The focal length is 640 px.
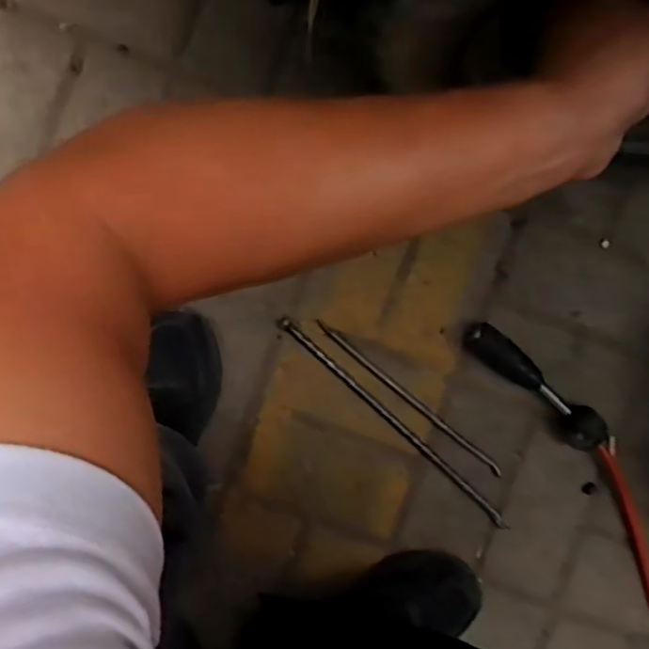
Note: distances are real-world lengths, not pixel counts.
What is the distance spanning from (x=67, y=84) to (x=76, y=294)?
1.782 feet

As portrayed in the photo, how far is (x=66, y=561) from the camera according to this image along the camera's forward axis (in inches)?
6.08

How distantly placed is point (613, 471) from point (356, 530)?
10.80 inches

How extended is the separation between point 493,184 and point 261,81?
45.2 cm

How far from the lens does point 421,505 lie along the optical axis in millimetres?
691

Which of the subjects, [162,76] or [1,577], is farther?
[162,76]

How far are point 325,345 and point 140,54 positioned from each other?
1.192 feet

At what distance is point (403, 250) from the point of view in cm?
67.8

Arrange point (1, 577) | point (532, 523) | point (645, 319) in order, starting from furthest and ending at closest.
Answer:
point (532, 523)
point (645, 319)
point (1, 577)

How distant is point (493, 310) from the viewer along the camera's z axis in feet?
2.270

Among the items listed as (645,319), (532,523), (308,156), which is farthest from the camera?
(532,523)

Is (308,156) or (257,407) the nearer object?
(308,156)

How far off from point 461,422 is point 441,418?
0.074 feet

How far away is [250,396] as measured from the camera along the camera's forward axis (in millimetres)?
690

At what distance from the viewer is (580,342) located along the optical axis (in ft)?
2.221

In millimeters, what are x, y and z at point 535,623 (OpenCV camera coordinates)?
(232, 329, 709)

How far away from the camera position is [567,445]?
2.187 feet

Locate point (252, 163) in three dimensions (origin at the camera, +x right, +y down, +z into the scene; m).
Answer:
(-0.028, -0.063, 0.250)

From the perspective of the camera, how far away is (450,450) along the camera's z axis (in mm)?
687

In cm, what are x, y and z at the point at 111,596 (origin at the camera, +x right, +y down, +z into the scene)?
(-5.3, 6.7, 15.9)

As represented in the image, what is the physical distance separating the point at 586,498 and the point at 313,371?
1.039 feet

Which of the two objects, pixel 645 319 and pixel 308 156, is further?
pixel 645 319

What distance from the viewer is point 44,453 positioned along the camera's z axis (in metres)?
0.168
